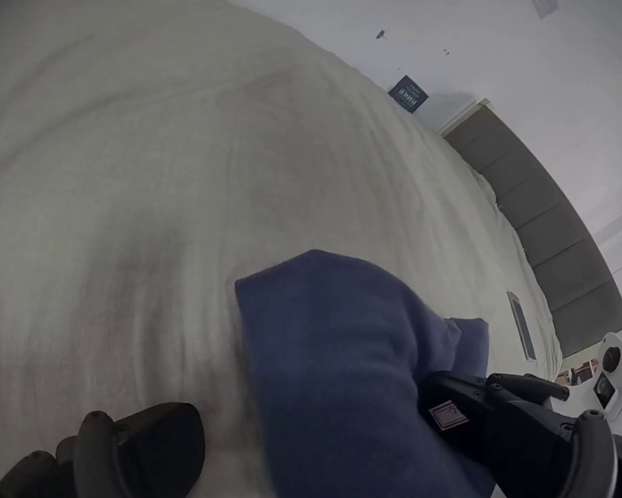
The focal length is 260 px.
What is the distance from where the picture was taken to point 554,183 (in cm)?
66.8

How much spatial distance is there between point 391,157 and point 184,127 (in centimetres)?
30.6

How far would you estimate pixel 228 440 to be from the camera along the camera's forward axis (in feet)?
0.26

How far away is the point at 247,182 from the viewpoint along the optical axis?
0.16 meters

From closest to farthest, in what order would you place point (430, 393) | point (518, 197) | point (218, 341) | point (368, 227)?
point (218, 341) → point (430, 393) → point (368, 227) → point (518, 197)

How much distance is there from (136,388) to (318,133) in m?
0.26

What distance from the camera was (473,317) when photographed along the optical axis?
27.1 cm

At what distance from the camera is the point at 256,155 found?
0.18 meters

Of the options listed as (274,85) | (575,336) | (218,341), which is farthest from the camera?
(575,336)

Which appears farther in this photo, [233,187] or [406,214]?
[406,214]

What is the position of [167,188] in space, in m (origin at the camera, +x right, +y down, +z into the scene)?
(-0.076, -0.033, 0.125)

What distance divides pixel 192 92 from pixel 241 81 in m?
0.07

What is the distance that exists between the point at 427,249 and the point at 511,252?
1.993 ft

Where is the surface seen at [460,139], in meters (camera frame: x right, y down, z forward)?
(0.680, -0.541, 1.046)

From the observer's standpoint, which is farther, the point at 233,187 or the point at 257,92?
the point at 257,92

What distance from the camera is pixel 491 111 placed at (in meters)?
0.94

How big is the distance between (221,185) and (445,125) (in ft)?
4.59

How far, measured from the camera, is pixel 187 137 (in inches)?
5.93

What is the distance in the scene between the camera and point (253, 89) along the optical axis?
23.5 centimetres

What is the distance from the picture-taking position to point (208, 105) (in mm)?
180

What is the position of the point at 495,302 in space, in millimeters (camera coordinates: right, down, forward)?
(307, 83, 359)

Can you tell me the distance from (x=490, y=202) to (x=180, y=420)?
3.391ft
